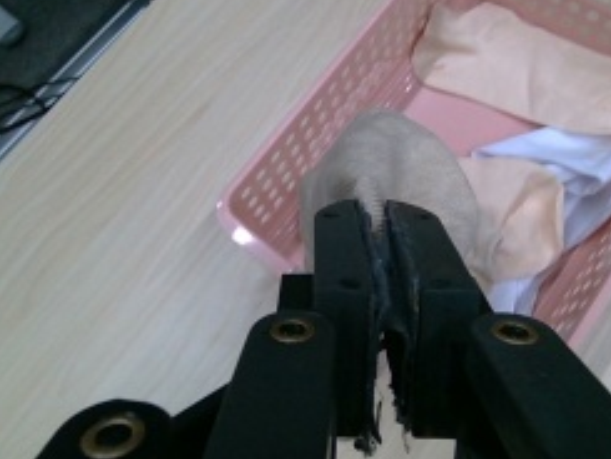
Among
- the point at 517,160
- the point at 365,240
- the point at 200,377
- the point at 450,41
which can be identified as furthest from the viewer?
the point at 450,41

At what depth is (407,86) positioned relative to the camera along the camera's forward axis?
42.0 centimetres

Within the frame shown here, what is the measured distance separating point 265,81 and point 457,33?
0.515 feet

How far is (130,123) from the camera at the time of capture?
0.453 m

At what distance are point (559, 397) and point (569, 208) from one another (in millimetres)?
340

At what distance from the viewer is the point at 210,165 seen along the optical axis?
43.0cm

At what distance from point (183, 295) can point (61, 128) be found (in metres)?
0.187

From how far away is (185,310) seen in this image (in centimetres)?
39.9

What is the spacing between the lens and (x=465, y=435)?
79 millimetres

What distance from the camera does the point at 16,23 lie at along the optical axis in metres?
1.275

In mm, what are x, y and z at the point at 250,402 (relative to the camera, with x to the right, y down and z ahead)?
(-6, 19, 61)

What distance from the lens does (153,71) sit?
0.465 m

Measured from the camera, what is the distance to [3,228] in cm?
44.2

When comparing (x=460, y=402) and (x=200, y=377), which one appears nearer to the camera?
(x=460, y=402)

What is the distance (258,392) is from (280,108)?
392 millimetres

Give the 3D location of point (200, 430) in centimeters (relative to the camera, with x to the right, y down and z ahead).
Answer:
(-1.3, 2.5, 6.9)

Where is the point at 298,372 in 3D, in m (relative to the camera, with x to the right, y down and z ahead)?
(-0.001, 0.017, 0.066)

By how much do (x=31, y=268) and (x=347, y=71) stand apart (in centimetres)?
28.5

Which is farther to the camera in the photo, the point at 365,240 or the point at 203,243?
the point at 203,243

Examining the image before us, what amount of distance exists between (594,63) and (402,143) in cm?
31.7

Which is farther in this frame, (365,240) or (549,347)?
(365,240)

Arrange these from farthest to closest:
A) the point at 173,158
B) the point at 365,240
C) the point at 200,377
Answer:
the point at 173,158 → the point at 200,377 → the point at 365,240

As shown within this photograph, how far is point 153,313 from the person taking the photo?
1.318ft
